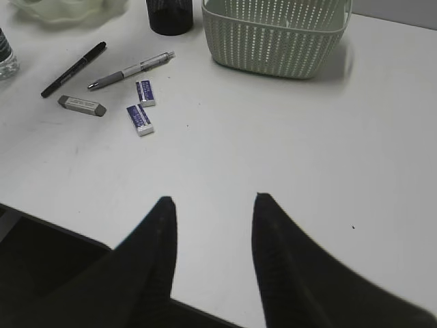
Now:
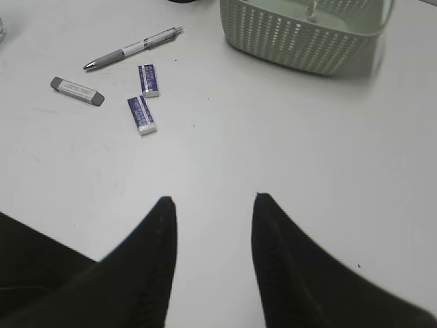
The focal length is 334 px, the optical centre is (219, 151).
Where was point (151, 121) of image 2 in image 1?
[149, 123]
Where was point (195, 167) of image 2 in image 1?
[191, 158]
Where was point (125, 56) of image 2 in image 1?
[124, 77]
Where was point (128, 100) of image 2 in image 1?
[127, 108]
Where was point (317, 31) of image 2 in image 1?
[288, 34]
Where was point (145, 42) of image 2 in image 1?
[142, 65]
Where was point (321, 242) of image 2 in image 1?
[316, 212]
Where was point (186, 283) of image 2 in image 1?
[188, 257]
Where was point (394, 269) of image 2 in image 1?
[390, 231]
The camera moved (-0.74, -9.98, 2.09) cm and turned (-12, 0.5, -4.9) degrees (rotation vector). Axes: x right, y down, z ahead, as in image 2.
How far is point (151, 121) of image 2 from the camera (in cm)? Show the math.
Match in image 1: (149, 123)
Lens distortion: small
Corrected for the turn = (149, 123) rotated by (12, -0.5, 4.9) degrees = (149, 44)
Disparity in y = 44 − 121 = -77 px
Pixels from centre = 44 − 151 = -107 px
Depth = (focal length × move down − pixels from centre × move ahead) ÷ disparity = (334 × (-9.98) − (-107) × 2.09) ÷ (-77) = (-3333.32 − (-223.63)) ÷ (-77) = -3109.69 ÷ (-77) = 40.4 cm
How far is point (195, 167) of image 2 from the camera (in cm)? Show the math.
Match in image 1: (191, 158)
Lens distortion: small
Corrected for the turn = (191, 158) rotated by (12, -0.5, 4.9) degrees = (190, 85)
Disparity in y = 85 − 167 = -82 px
Pixels from centre = 85 − 151 = -66 px
Depth = (focal length × move down − pixels from centre × move ahead) ÷ disparity = (334 × (-9.98) − (-66) × 2.09) ÷ (-82) = (-3333.32 − (-137.94)) ÷ (-82) = -3195.38 ÷ (-82) = 39.0 cm
